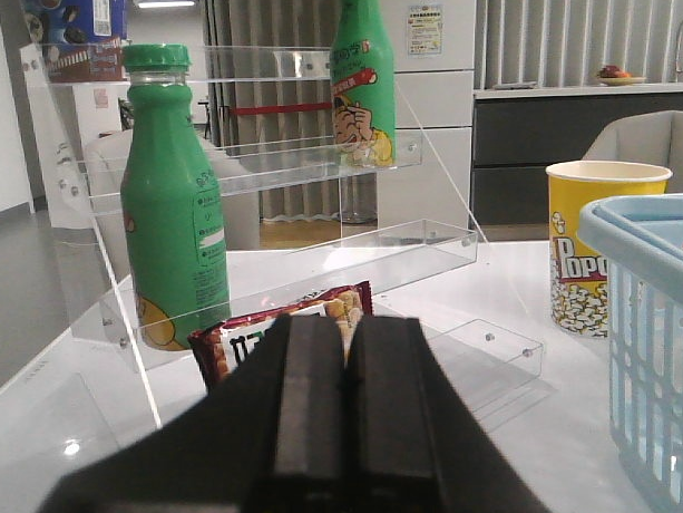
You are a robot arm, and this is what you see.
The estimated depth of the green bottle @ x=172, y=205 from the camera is 35.7 centimetres.
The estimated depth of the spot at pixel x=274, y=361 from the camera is 9.6 centimetres.
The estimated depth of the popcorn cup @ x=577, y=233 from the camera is 37.1 centimetres.
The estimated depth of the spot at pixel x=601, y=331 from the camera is 59.2 centimetres.
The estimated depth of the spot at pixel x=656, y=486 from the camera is 35.4 centimetres.
